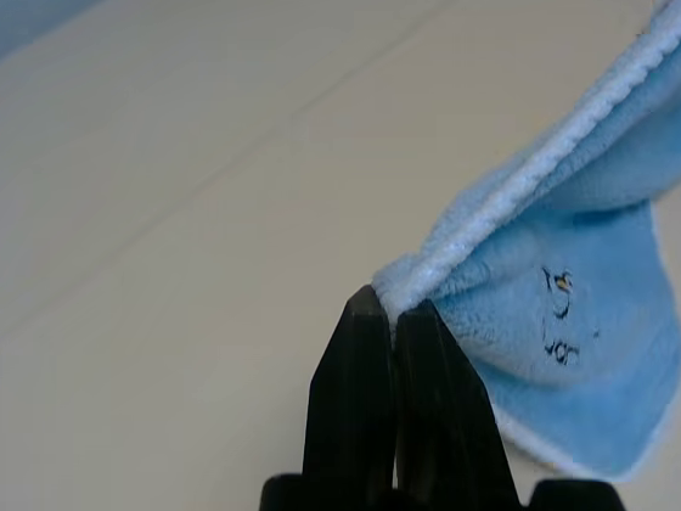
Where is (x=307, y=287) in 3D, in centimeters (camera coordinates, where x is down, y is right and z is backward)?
(2.3, -2.3, -33.1)

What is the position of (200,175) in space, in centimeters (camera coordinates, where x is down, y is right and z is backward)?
(-7.2, -12.7, -43.1)

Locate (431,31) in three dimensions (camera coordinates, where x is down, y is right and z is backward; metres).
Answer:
(-0.226, 0.092, -0.478)

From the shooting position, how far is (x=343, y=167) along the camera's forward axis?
1.288 ft

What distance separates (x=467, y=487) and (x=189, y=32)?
66.2 centimetres

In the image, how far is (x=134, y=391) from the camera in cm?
31.7

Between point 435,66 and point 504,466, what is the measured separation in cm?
43.3

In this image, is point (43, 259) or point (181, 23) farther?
point (181, 23)

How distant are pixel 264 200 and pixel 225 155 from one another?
0.263 ft

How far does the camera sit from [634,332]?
0.22m

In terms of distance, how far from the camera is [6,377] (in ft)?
1.15

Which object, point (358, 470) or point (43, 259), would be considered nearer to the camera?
point (358, 470)

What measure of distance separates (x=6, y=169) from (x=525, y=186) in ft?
1.88

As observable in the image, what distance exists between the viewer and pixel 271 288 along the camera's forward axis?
33.8cm

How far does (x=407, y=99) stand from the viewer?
1.388 ft

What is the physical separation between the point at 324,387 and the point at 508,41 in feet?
1.47

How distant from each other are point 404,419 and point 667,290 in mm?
239

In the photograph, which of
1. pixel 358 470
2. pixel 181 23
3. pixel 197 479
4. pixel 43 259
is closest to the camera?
pixel 358 470

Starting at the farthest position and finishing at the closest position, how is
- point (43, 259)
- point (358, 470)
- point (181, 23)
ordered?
point (181, 23) → point (43, 259) → point (358, 470)

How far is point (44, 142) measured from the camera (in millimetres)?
533

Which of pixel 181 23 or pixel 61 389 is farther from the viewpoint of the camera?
pixel 181 23

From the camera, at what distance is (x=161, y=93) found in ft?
1.75

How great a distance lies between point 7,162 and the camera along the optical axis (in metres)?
0.53
